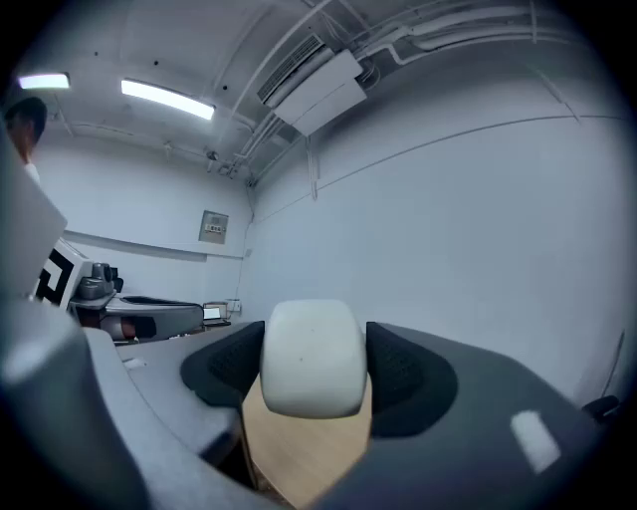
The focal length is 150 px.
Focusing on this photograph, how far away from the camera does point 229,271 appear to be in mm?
2188

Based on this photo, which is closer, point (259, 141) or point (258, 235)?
point (259, 141)

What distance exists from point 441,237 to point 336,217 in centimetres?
80.7

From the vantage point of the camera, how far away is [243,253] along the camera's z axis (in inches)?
92.71

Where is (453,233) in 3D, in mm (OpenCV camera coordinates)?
(768, -103, 685)

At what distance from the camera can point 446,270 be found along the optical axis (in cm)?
69.2

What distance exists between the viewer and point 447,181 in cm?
71.5

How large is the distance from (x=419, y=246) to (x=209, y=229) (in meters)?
2.607

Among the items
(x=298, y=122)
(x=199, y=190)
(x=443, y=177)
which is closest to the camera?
(x=443, y=177)

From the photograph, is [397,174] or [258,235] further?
[258,235]

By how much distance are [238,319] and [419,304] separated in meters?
2.529

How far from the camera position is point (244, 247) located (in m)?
2.374

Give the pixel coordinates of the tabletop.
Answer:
(300, 459)

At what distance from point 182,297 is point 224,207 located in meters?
1.523

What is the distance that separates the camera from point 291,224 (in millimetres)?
1704

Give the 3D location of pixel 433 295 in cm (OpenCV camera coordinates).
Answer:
(65.7, 25.0, 72.0)

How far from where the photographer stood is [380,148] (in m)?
1.055

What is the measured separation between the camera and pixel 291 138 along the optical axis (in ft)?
5.886
